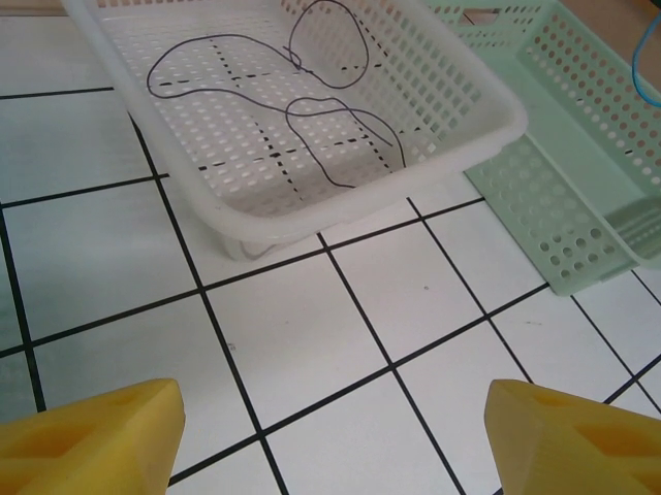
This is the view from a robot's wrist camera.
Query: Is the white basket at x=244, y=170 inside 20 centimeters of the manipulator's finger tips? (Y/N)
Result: N
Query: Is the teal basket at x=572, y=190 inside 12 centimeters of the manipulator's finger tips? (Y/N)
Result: N
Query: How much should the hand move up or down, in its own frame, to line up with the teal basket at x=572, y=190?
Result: down: 2.6 centimeters
